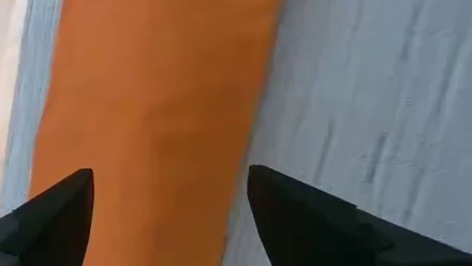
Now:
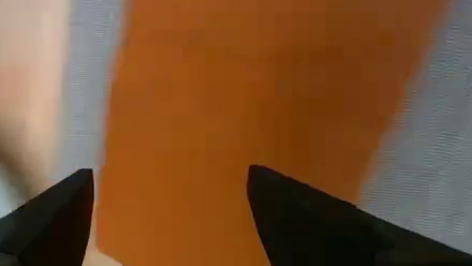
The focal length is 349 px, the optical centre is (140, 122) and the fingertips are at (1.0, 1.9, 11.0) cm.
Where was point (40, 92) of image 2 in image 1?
out of view
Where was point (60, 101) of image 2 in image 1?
[6, 148]
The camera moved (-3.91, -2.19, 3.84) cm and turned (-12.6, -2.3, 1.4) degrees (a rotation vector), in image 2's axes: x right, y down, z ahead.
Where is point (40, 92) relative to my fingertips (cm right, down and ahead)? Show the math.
In image 1: out of view, so can't triangulate
Depth by eye ≈ 23.2 cm
Right of the camera = (x − centre x) × depth ÷ focal length = (40 − 140) × 23.2 ÷ 349 = -6.6 cm
Down from the camera = (y − centre y) × depth ÷ focal length = (92 − 122) × 23.2 ÷ 349 = -2.0 cm
Offset = (right, down, depth) − fingertips = (-6.6, -2.0, 23.2) − (1.0, 1.9, 11.0) = (-7.6, -3.9, 12.2) cm
Between the fingers? no
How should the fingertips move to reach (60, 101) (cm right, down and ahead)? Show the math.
In image 1: (6, 148)
Lens distortion: small
Corrected for the turn = (6, 148) rotated by (12.6, 2.3, -1.4) degrees = (21, 74)
Shift in x = 21 − 60 = -39 px
Pixels from centre = 21 − 140 = -119 px
Depth = (focal length × move right − pixels from centre × move ahead) ÷ shift = (349 × (-3.91) − (-119) × 3.84) ÷ (-39) = (-1364.59 − (-456.96)) ÷ (-39) = -907.63 ÷ (-39) = 23.3 cm
Right of the camera = (x − centre x) × depth ÷ focal length = (60 − 140) × 23.3 ÷ 349 = -5.3 cm
Down from the camera = (y − centre y) × depth ÷ focal length = (101 − 122) × 23.3 ÷ 349 = -1.4 cm
Offset = (right, down, depth) − fingertips = (-5.3, -1.4, 23.3) − (1.0, 1.9, 11.0) = (-6.3, -3.3, 12.3) cm
Between the fingers? no
